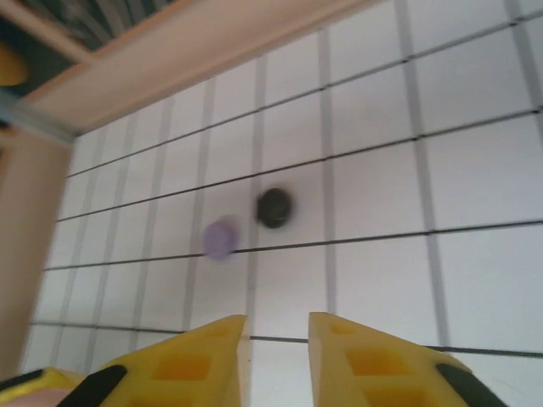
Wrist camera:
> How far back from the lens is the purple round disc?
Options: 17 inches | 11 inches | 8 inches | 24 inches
17 inches
